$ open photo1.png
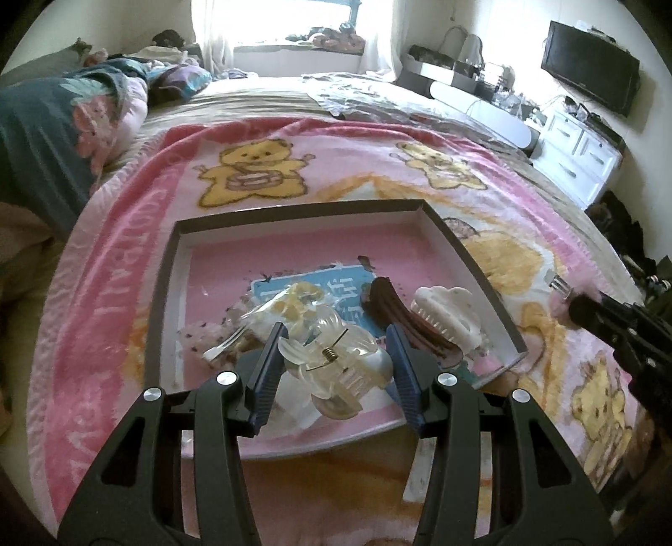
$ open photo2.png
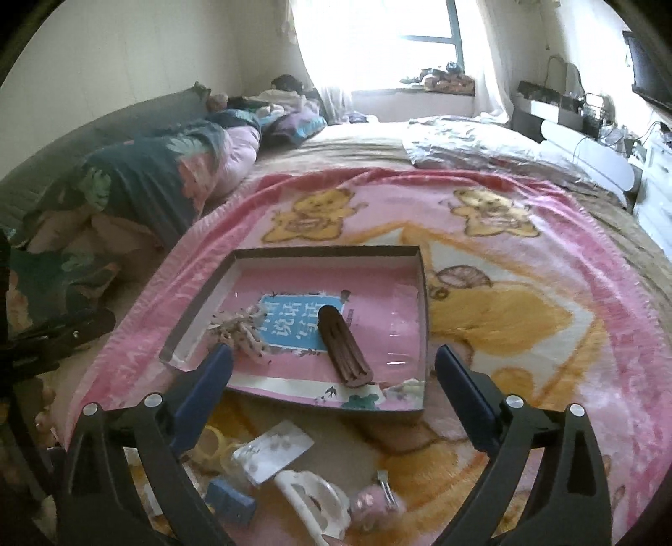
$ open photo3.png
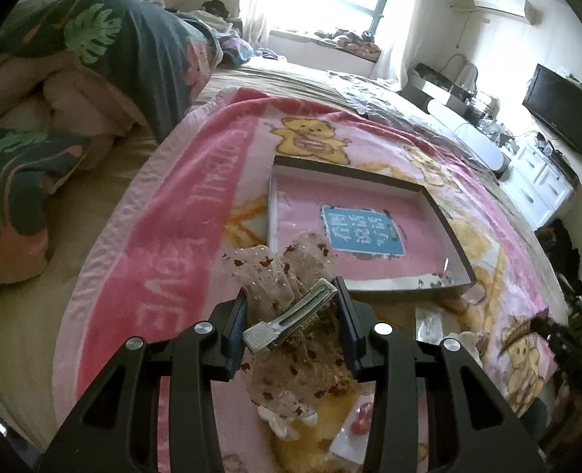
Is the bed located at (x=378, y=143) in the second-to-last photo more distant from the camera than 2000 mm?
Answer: no
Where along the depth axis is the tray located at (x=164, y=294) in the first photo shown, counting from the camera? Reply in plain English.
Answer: About 191 mm from the camera.
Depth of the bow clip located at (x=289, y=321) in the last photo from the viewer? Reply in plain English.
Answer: It's about 97 mm away.
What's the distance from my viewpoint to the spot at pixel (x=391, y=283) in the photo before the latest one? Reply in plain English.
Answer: That's 340 mm.
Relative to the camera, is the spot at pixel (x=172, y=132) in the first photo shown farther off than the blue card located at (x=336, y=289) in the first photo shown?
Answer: yes
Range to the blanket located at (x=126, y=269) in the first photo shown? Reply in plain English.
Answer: Roughly 230 mm from the viewpoint.
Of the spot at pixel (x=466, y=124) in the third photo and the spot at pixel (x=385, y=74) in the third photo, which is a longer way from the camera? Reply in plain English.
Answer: the spot at pixel (x=385, y=74) in the third photo
